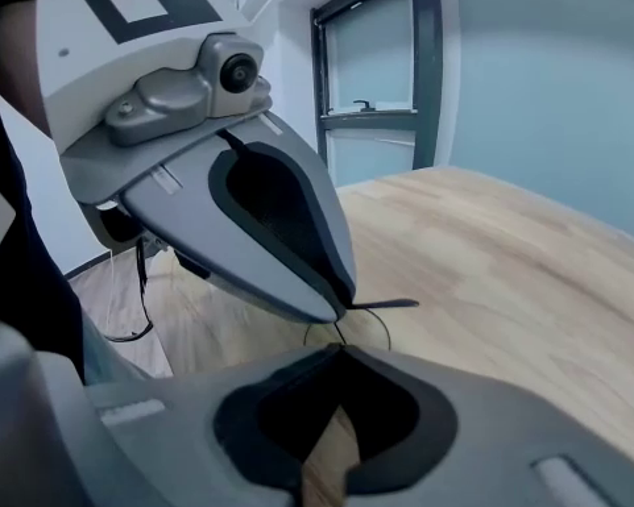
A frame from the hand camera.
In this image, the depth of the spot at pixel (373, 312) is roughly 13.8 cm.
The spot at pixel (177, 306) appears at a camera distance of 16.0 cm.
The 3D distance between the spot at pixel (179, 215) and the spot at pixel (373, 312) comes to 13.0 cm.
Of the spot at pixel (179, 215) and the spot at pixel (295, 82), the camera is closer to the spot at pixel (179, 215).
